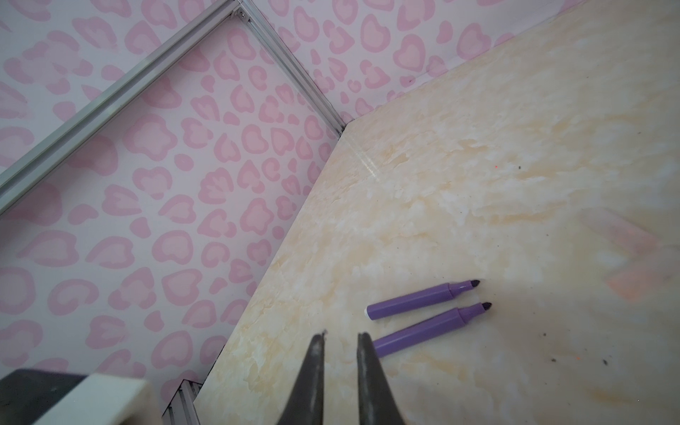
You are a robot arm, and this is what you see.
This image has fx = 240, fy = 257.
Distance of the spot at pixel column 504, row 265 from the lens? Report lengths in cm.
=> approx. 21.5 cm
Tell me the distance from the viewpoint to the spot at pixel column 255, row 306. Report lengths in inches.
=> approx. 18.5 in
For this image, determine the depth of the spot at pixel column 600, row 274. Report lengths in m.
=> approx. 0.170 m
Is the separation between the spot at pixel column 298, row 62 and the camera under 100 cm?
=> yes
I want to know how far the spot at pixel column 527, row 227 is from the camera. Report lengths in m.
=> approx. 0.220 m
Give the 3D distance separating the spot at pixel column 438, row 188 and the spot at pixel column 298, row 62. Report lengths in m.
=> approx. 0.562 m
